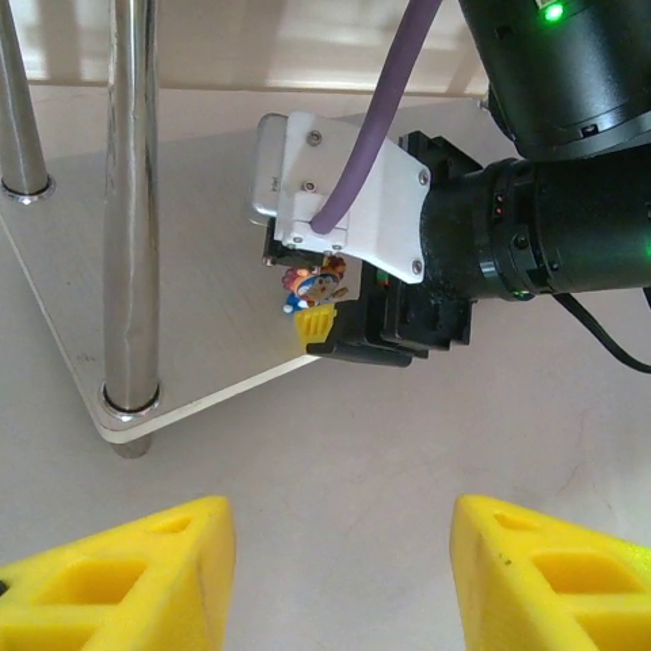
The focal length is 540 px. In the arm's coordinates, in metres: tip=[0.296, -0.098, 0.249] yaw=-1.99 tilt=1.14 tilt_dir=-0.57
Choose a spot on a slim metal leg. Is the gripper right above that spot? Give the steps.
Slim metal leg: at (133, 134)
Going straight down, the gripper lands: below the picture
Error right in the picture ~ -0.058 m
Error up in the picture ~ 0.098 m
Picture right, in the arm's axes = (cos(yaw), sin(yaw)) = (cos(-1.99), sin(-1.99)) = (-0.407, -0.913)
Picture up, in the arm's axes = (-sin(yaw), cos(yaw)) = (0.913, -0.407)
Move = error right * picture right + error up * picture up = -0.058 * (-0.407, -0.913) + 0.098 * (0.913, -0.407) = (0.113, 0.013) m
Target = tip + move = (0.296, -0.098) + (0.113, 0.013) = (0.409, -0.085) m
Length of the move = sqrt(0.113**2 + 0.013**2) = 0.114 m
Lined up (within 0.02 m)? 0.114 >= 0.02, so no
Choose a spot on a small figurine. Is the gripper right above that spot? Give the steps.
Small figurine: at (313, 288)
Going straight down, the gripper lands: below the picture
Error right in the picture ~ 0.027 m
Error up in the picture ~ 0.178 m
Picture right, in the arm's axes = (cos(yaw), sin(yaw)) = (cos(-1.99), sin(-1.99)) = (-0.407, -0.913)
Picture up, in the arm's axes = (-sin(yaw), cos(yaw)) = (0.913, -0.407)
Move = error right * picture right + error up * picture up = 0.027 * (-0.407, -0.913) + 0.178 * (0.913, -0.407) = (0.152, -0.097) m
Target = tip + move = (0.296, -0.098) + (0.152, -0.097) = (0.448, -0.195) m
Length of the move = sqrt(0.152**2 + (-0.097)**2) = 0.180 m
Lined up (within 0.02 m)? 0.180 >= 0.02, so no
